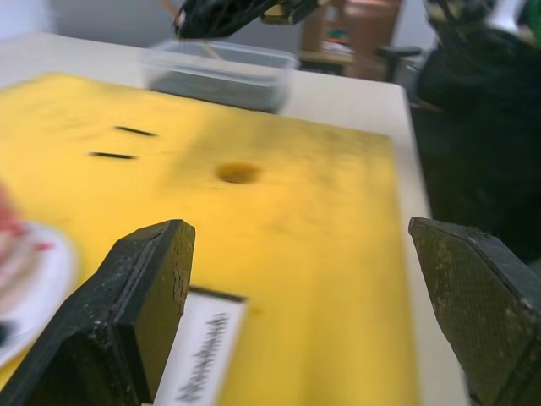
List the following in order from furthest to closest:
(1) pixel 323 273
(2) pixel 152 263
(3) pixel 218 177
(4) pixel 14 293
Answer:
(3) pixel 218 177 → (1) pixel 323 273 → (4) pixel 14 293 → (2) pixel 152 263

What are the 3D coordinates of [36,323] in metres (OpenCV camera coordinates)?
(-0.121, 0.062, 0.170)

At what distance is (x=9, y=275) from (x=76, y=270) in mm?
45

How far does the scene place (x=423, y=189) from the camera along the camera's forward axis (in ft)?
1.095

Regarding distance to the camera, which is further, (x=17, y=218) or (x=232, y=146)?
(x=232, y=146)

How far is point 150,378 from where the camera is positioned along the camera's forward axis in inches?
2.49

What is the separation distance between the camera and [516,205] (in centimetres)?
84.4

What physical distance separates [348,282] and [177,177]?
17.7 centimetres

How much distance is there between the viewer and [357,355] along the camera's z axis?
185 millimetres

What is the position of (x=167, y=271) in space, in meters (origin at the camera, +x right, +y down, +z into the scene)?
(-0.022, 0.015, 0.072)

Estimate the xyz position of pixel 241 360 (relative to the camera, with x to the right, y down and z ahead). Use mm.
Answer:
(-16, 84, 177)

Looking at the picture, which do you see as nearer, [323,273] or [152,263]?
[152,263]

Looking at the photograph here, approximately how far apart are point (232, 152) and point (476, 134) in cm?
79.5

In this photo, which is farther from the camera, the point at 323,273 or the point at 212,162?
the point at 212,162

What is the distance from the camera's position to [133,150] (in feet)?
1.095

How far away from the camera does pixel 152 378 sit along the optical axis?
64 mm

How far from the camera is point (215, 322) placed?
0.183 metres

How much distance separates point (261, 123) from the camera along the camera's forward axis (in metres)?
0.408

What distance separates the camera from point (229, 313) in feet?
0.618

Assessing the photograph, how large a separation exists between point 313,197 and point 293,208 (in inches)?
0.99

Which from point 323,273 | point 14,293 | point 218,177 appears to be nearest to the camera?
point 14,293

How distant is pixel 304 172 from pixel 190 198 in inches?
4.48

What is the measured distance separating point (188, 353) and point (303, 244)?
11.4 centimetres
